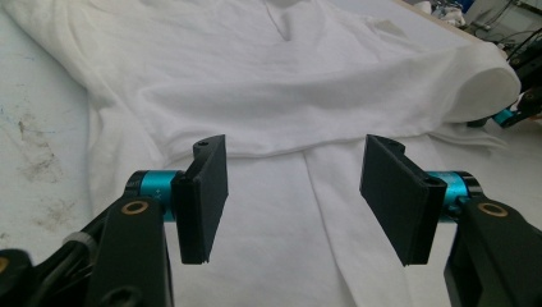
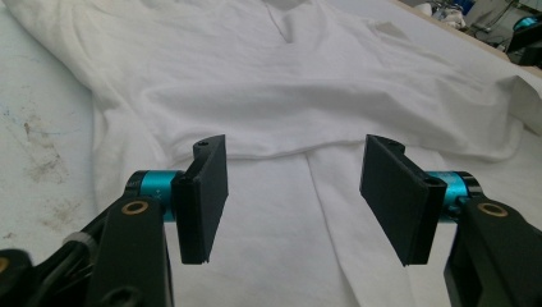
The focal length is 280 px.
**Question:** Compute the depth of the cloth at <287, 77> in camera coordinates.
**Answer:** 28.5 centimetres

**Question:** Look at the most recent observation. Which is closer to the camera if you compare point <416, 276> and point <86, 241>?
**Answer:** point <86, 241>

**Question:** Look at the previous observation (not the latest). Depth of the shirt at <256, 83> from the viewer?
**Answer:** 26.0 centimetres

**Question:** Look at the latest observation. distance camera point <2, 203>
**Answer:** 14.9 centimetres

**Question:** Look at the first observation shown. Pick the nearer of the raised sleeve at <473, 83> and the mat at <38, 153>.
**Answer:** the mat

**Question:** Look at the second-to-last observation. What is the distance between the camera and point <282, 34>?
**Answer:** 34.2 centimetres

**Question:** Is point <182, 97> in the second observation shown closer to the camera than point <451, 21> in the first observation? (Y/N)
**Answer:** Y

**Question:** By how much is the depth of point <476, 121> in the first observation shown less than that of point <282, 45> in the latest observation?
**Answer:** 4.8 centimetres

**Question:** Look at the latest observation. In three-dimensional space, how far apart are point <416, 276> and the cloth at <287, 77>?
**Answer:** 20.5 centimetres

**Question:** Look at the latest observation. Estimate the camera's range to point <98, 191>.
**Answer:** 16.4 centimetres

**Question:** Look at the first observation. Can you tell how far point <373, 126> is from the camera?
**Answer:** 26.1 centimetres

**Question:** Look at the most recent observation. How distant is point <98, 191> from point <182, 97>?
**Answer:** 10.1 centimetres

